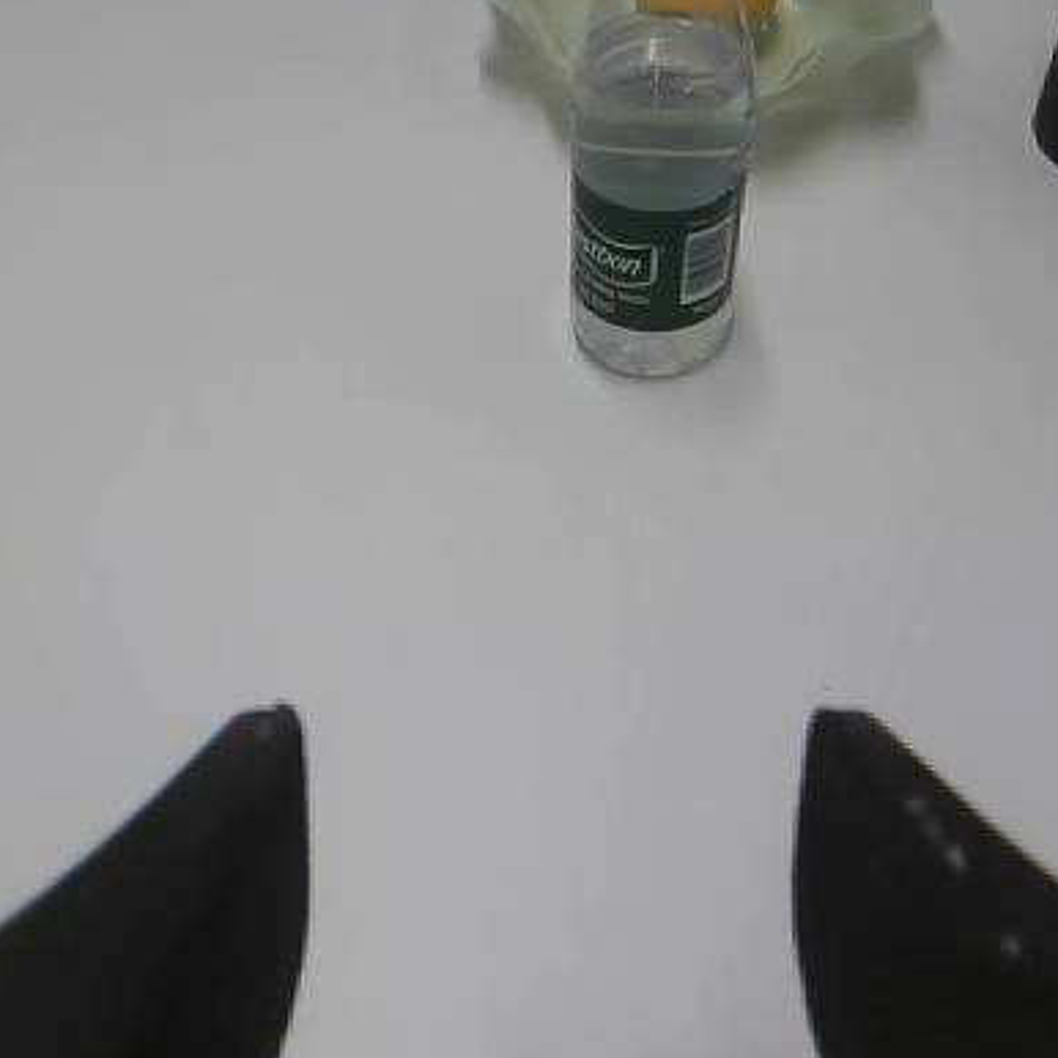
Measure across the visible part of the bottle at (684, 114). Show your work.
Actual size ≈ 5.5 cm
Edges: (574, 108), (752, 119)
Apparent size = sqrt((752 - 574)^2 + (119 - 108)^2) = 178 px
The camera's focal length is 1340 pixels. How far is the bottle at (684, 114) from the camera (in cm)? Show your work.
Depth = focal length * actual size / apparent size = 1340 * 5.5 / 178 = 41.4 cm
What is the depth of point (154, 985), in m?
0.079
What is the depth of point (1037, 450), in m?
0.457
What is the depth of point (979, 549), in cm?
43.0
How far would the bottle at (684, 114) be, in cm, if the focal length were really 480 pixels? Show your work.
Depth = focal length * actual size / apparent size = 480 * 5.5 / 178 = 14.8 cm
